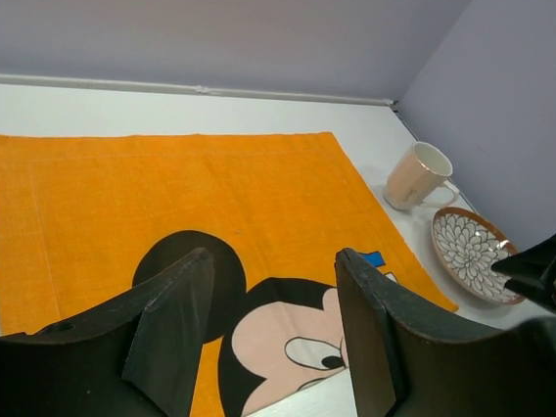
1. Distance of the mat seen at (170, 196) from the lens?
Roughly 0.531m
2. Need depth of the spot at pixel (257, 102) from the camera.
Roughly 0.762m
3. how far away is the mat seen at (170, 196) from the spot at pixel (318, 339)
Roughly 0.275m
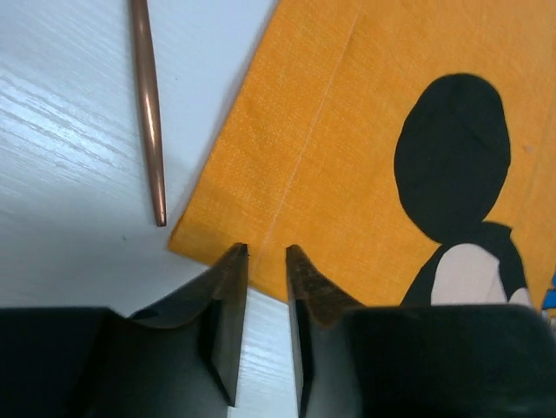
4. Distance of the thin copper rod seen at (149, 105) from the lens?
Roughly 0.148m
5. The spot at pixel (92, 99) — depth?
Roughly 0.141m
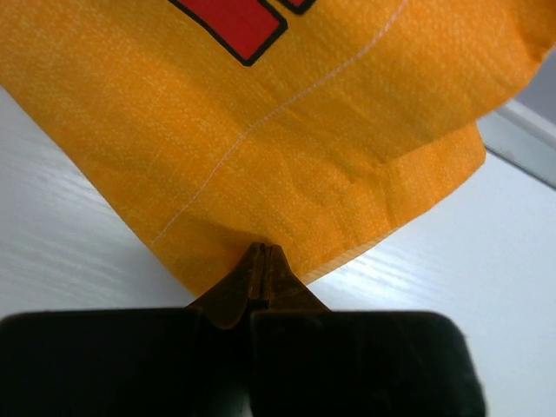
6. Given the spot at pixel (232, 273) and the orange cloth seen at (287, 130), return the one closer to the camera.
The spot at pixel (232, 273)
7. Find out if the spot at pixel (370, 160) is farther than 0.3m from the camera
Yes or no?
No
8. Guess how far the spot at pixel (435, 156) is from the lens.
Roughly 0.154m
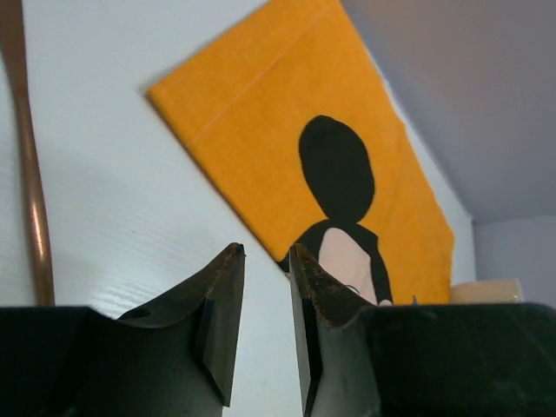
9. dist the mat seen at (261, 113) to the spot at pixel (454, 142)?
Roughly 0.578m
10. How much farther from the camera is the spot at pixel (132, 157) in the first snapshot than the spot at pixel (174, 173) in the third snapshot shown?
0.420m
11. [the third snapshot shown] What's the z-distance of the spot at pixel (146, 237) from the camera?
Roughly 0.135m
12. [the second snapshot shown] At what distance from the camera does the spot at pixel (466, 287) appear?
Roughly 0.297m
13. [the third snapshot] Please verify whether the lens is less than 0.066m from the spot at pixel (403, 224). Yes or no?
No
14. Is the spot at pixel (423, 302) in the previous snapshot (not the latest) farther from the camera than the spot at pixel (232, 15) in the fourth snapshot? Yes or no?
No
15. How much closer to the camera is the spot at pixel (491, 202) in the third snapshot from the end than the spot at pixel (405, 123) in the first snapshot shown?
0.683m
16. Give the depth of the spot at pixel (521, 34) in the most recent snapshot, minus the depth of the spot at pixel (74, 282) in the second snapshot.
0.371m
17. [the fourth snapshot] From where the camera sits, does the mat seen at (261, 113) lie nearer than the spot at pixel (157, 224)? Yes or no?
No
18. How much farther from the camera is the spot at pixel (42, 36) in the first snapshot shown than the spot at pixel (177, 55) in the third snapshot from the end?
0.404m
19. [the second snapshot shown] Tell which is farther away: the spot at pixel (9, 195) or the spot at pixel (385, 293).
The spot at pixel (385, 293)
